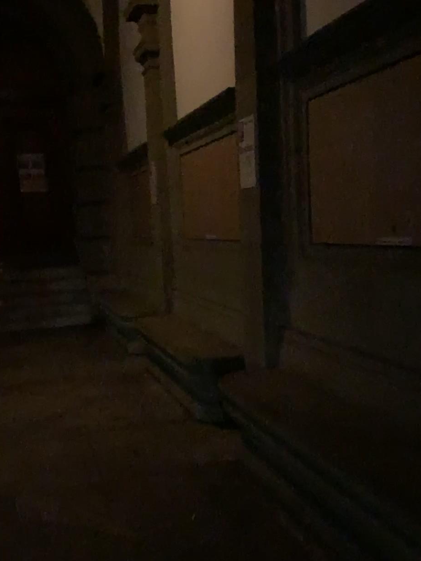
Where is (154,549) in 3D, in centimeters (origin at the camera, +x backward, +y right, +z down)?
(-311, -24, 117)

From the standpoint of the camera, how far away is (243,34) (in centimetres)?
452

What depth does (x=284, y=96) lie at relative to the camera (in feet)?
14.0

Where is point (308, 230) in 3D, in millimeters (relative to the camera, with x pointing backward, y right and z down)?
(-4138, 545, -276)

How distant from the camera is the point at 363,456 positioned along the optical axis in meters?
2.76

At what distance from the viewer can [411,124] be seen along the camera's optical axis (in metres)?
3.07

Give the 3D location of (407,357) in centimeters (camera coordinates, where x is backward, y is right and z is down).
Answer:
(-312, 84, 33)

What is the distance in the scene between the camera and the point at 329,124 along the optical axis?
12.5ft

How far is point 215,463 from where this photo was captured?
4.16 m

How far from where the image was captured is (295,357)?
4.34m

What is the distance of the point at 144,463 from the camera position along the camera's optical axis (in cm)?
421

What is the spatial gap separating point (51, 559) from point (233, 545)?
78 centimetres

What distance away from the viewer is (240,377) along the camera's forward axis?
421cm
